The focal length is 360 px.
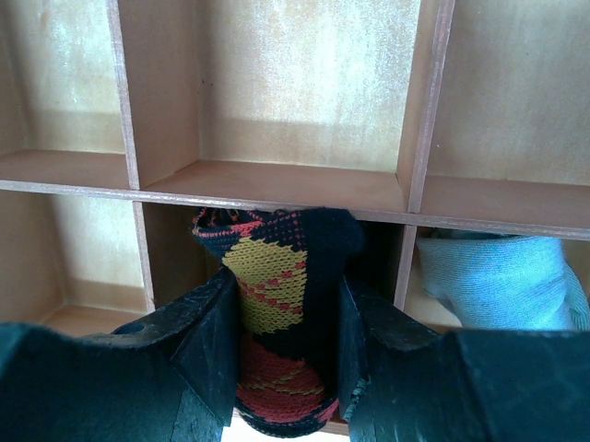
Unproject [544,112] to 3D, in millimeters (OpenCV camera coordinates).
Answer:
(86, -38, 128)

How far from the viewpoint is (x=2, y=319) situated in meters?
0.17

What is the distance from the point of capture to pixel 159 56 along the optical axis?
0.400 ft

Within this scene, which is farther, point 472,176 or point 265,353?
point 472,176

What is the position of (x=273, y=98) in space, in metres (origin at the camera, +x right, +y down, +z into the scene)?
(-0.011, -0.047, 0.141)

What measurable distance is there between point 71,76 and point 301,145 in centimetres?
10.3

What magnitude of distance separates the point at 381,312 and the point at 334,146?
0.08m

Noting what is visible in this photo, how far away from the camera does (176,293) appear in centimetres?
14.4

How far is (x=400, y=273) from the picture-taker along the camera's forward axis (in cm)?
11.2

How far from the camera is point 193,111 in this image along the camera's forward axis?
14.3 cm

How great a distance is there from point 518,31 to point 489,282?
8.7cm

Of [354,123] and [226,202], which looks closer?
[226,202]

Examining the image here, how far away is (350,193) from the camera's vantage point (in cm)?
12.0

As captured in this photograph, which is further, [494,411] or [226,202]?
[226,202]

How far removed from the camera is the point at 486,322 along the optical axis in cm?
13.6

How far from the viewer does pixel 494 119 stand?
131mm

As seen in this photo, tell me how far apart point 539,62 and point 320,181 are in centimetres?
8.5

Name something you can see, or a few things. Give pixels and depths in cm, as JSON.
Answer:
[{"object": "light blue sock", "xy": [502, 282], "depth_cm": 12.9}, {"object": "wooden tray", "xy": [276, 190], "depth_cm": 12.1}, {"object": "black argyle sock", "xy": [272, 276], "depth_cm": 10.4}]
